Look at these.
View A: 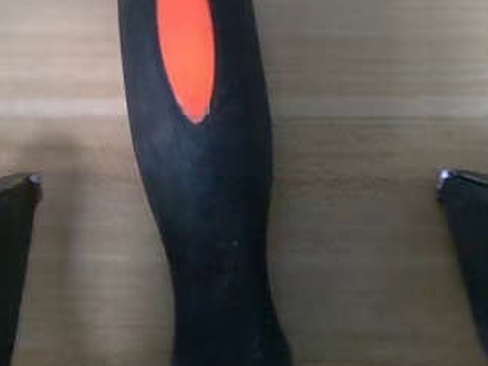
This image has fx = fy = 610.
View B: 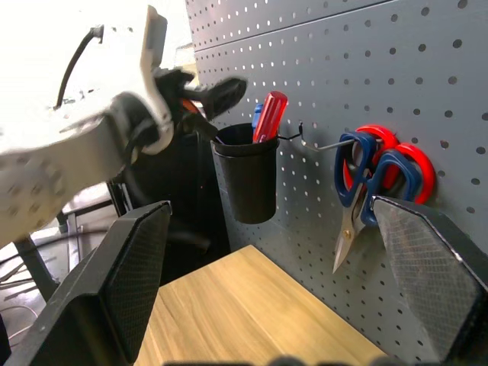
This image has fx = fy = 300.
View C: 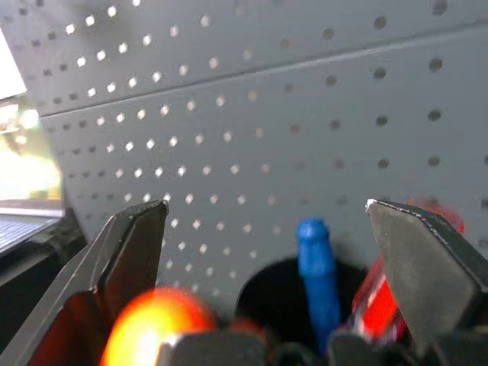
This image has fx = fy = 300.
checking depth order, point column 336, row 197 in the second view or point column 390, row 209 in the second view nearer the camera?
point column 390, row 209 in the second view
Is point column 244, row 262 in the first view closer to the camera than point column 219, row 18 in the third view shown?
yes
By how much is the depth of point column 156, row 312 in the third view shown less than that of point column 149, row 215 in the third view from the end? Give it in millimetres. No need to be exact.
45 millimetres
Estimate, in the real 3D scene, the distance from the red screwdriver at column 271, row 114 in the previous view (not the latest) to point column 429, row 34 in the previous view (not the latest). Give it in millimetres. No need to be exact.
155 millimetres
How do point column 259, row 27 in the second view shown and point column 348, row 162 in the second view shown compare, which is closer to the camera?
point column 348, row 162 in the second view shown
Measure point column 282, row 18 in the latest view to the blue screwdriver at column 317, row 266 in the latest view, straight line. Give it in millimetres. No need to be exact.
141 millimetres
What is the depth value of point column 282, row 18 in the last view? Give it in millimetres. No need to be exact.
167 millimetres
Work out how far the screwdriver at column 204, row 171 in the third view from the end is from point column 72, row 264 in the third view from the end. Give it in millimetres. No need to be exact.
32 millimetres
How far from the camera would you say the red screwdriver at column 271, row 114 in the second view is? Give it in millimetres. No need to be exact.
325 millimetres
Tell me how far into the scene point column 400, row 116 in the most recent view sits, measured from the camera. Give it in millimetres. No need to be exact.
162 millimetres
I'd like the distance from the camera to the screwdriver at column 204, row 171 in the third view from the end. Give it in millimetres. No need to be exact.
96 millimetres
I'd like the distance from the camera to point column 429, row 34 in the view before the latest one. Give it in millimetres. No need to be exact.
213 millimetres
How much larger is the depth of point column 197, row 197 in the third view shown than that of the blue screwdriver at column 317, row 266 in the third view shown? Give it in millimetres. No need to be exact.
87 millimetres
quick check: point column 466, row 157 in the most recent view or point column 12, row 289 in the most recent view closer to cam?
point column 466, row 157 in the most recent view
